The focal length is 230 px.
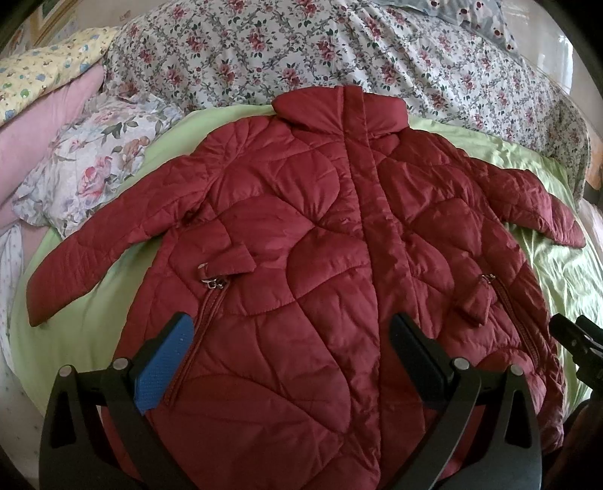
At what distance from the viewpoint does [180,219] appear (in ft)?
0.914

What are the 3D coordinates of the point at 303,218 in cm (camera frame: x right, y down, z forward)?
(1.6, -3.3, 27.4)

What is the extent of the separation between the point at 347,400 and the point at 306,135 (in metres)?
0.371

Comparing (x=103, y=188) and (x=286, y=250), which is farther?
(x=103, y=188)

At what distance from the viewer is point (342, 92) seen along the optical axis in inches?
14.08

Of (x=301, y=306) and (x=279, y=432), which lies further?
(x=301, y=306)

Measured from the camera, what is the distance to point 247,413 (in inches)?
5.94

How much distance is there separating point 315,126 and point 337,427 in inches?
16.09

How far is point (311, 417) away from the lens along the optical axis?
0.494ft

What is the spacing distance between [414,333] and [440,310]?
14.8 cm

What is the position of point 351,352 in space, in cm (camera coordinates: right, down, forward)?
(5.4, 9.3, 18.4)

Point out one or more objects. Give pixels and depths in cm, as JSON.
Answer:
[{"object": "flowery blanket", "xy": [302, 49], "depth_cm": 35.5}, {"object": "red quilted jacket", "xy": [320, 264], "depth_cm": 23.2}]

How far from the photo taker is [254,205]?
279 mm

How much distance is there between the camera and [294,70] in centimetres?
39.8

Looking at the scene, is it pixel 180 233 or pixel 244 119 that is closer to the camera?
pixel 180 233

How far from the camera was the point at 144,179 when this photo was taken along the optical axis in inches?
13.29

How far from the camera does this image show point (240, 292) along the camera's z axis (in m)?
0.215

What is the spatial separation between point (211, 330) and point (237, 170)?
8.40 inches
